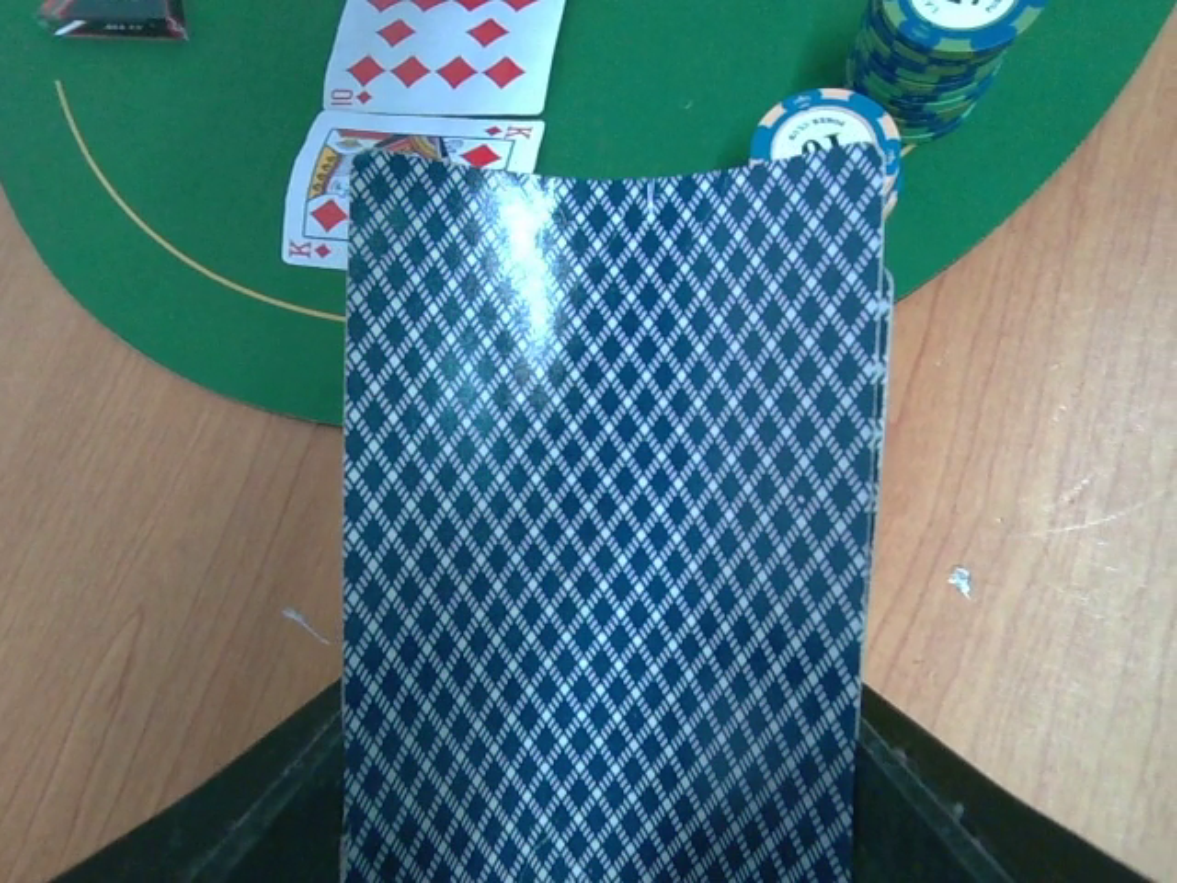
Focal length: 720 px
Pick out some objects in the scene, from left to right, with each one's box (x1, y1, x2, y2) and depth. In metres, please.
1. green poker mat: [0, 0, 1173, 423]; 0.270 m
2. white playing card: [281, 110, 544, 269]; 0.247 m
3. white playing card: [324, 0, 565, 116]; 0.255 m
4. poker chip: [750, 88, 903, 213]; 0.198 m
5. poker chip: [846, 0, 1046, 143]; 0.187 m

